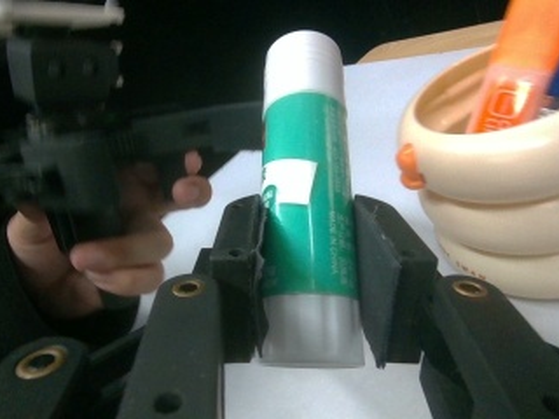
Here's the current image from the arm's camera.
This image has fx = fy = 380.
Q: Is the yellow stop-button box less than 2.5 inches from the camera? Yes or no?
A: no yellow stop-button box in view
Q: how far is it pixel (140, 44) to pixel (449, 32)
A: around 31.5 inches
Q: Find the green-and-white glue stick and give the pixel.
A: (308, 189)
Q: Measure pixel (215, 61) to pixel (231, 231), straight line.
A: around 45.6 inches
